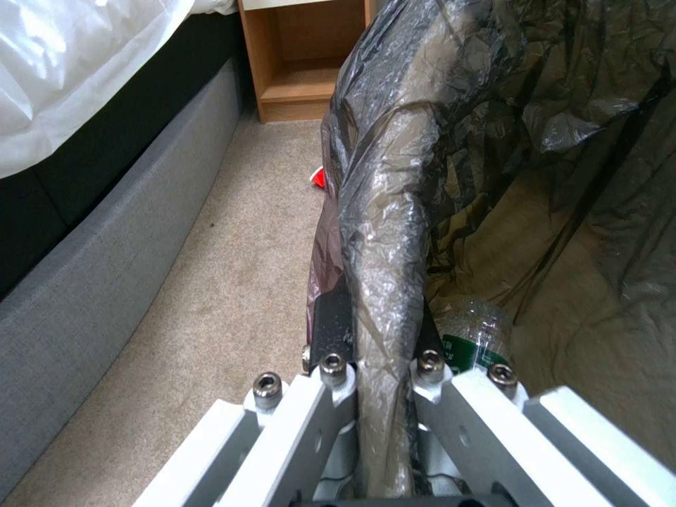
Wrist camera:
At what distance from the camera does point (x=60, y=330) appear?
Answer: 20.9 inches
Estimate the camera's range to point (x=293, y=99).
Answer: 42.6 inches
Need depth of point (x=155, y=210) from the camera.
Answer: 27.0 inches
Point (x=127, y=112) — depth?
Answer: 25.2 inches
